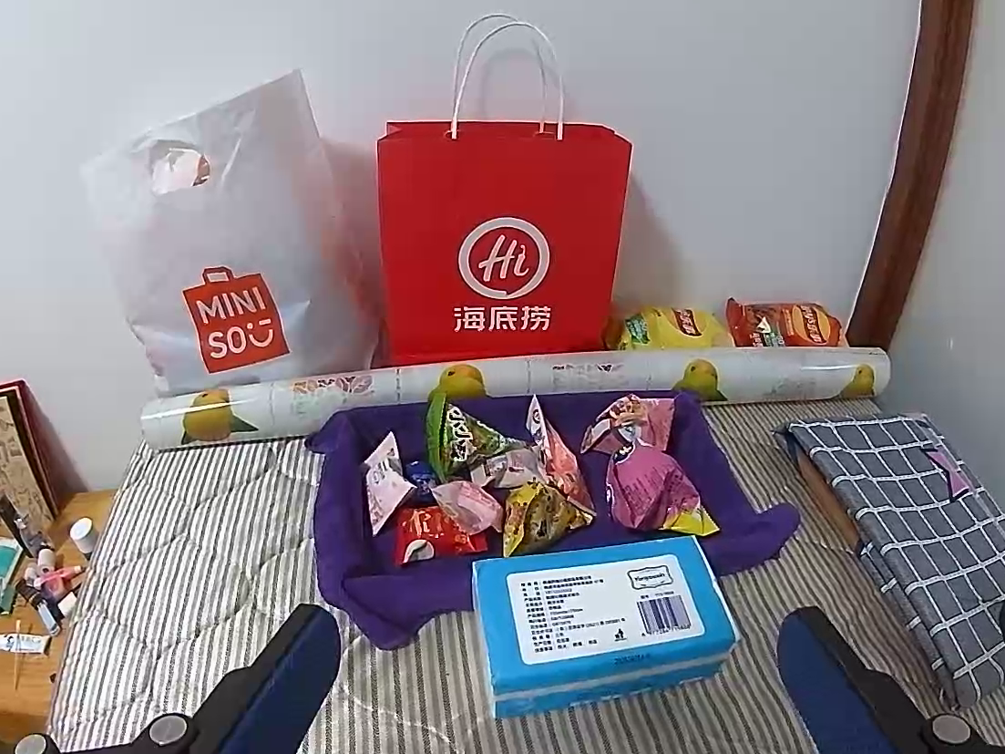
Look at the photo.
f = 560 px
To grasp the tissue box, the gripper must open about 10 cm.
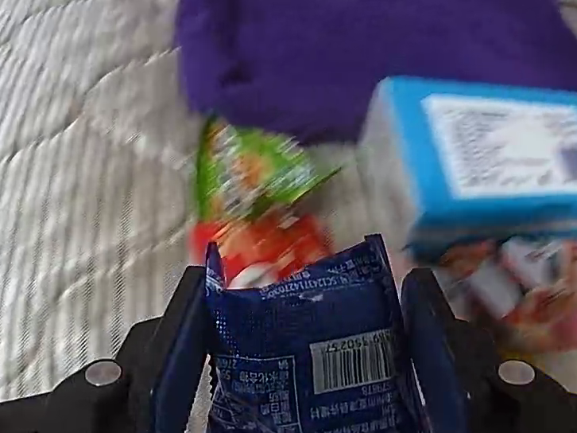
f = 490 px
To grasp the green packet at pixel [252, 171], the gripper must open about 4 cm.
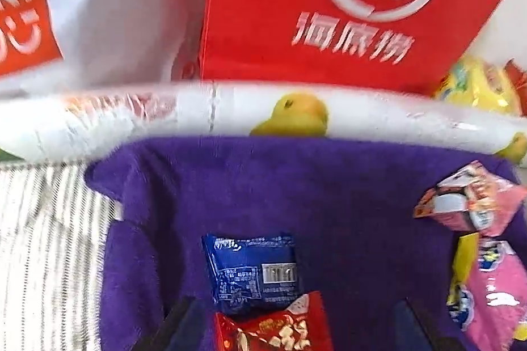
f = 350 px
To grasp the blue packet at pixel [253, 273], the gripper must open about 5 cm.
